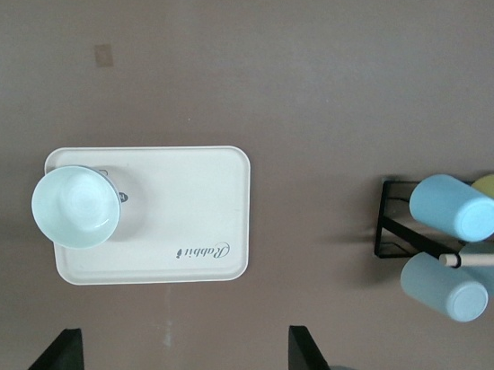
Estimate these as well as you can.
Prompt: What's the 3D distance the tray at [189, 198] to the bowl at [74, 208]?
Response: ~17.2 cm

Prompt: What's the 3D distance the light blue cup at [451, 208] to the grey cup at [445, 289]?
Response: ~10.4 cm

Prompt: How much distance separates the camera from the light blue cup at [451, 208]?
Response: Somewhere near 42.5 cm.

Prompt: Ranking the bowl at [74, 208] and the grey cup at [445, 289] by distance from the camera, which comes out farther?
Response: The bowl is further.

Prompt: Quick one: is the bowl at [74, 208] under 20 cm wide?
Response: Yes

